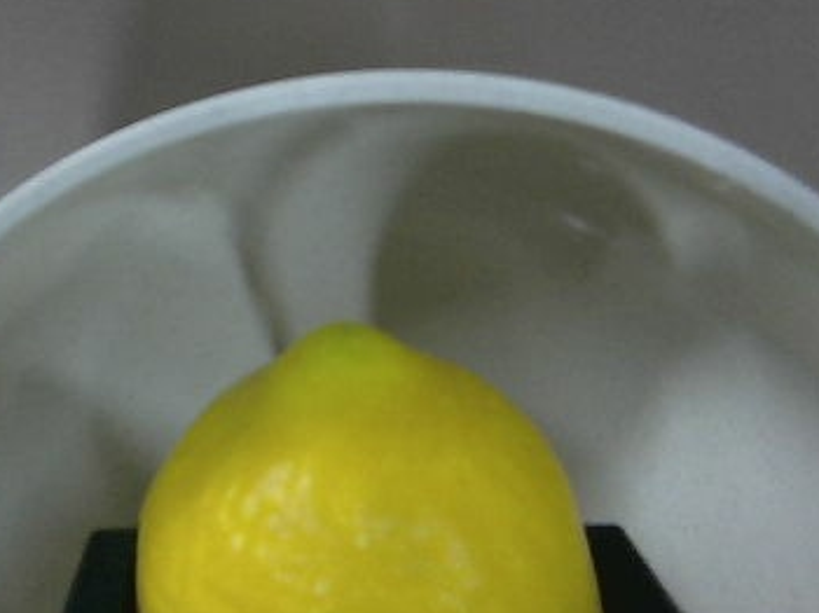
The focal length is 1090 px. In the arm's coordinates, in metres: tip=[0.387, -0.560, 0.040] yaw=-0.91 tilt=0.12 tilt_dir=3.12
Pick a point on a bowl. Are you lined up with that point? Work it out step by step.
Bowl: at (754, 398)
Spot straight below the gripper: (355, 453)
Offset right in the picture ~ 0.066 m
Offset up in the picture ~ 0.018 m
Picture right, in the arm's axes = (cos(yaw), sin(yaw)) = (cos(-0.91), sin(-0.91)) = (0.614, -0.790)
Picture up, in the arm's axes = (-sin(yaw), cos(yaw)) = (0.790, 0.614)
Move = offset right * picture right + offset up * picture up = 0.066 * (0.614, -0.790) + 0.018 * (0.790, 0.614) = (0.055, -0.041) m
Goal = tip + move = (0.387, -0.560) + (0.055, -0.041) = (0.442, -0.601) m
Distance to move = sqrt(0.055**2 + (-0.041)**2) = 0.069 m
Lined up (within 0.02 m)? 0.069 >= 0.02, so no
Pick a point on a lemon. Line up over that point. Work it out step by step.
Lemon: at (366, 562)
Spot straight below the gripper: (355, 453)
Offset right in the picture ~ 0.002 m
Offset up in the picture ~ 0.027 m, ignoring height (the point only appears below the landing spot because of the viewpoint)
Picture right, in the arm's axes = (cos(yaw), sin(yaw)) = (cos(-0.91), sin(-0.91)) = (0.614, -0.790)
Picture up, in the arm's axes = (-sin(yaw), cos(yaw)) = (0.790, 0.614)
Move = offset right * picture right + offset up * picture up = 0.002 * (0.614, -0.790) + 0.027 * (0.790, 0.614) = (0.023, 0.015) m
Goal = tip + move = (0.387, -0.560) + (0.023, 0.015) = (0.410, -0.545) m
Distance to move = sqrt(0.023**2 + 0.015**2) = 0.027 m
Lined up to begin with (within 0.02 m)? 0.027 >= 0.02, so no
